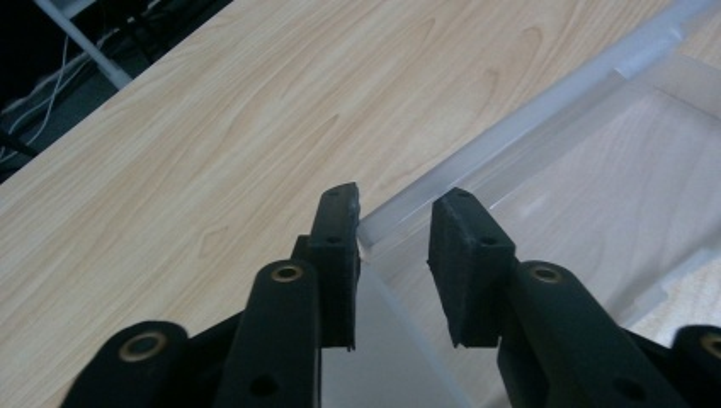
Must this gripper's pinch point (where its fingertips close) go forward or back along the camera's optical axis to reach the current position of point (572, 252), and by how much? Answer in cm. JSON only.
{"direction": "forward", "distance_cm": 3.9}

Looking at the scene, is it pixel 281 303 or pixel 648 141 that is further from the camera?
pixel 648 141

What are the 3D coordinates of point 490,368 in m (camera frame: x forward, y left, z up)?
(0.140, -0.049, -0.062)

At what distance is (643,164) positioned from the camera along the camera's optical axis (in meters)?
0.164

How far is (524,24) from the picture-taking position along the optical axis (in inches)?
8.88

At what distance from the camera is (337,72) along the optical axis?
24.6 cm

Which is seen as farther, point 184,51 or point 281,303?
point 184,51

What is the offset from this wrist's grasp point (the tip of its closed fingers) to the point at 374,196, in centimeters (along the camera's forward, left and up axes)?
(7.7, 0.2, 1.2)

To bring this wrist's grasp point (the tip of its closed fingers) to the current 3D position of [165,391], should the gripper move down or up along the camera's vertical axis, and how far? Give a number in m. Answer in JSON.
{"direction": "down", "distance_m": 0.020}

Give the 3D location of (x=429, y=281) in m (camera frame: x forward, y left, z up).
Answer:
(0.161, -0.030, -0.034)

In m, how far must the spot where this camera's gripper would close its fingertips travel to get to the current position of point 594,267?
0.093

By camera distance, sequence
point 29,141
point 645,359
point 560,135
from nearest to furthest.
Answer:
point 645,359
point 560,135
point 29,141

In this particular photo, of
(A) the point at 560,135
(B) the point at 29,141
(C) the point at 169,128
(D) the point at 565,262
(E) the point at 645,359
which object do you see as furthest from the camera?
(B) the point at 29,141

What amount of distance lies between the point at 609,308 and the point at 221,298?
0.170 meters

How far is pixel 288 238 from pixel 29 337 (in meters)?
0.157

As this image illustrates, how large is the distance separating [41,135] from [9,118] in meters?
0.158

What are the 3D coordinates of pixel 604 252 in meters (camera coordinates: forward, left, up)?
(0.150, -0.100, -0.020)

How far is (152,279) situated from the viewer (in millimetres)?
201

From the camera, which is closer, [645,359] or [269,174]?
[645,359]

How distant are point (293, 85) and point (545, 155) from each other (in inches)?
6.45

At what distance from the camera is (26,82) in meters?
1.464

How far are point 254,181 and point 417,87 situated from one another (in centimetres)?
11.2

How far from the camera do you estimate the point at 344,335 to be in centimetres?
8.3

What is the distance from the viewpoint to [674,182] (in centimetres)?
15.6

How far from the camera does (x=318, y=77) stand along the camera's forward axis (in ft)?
0.816

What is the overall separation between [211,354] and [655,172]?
0.187m

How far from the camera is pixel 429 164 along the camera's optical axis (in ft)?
0.626
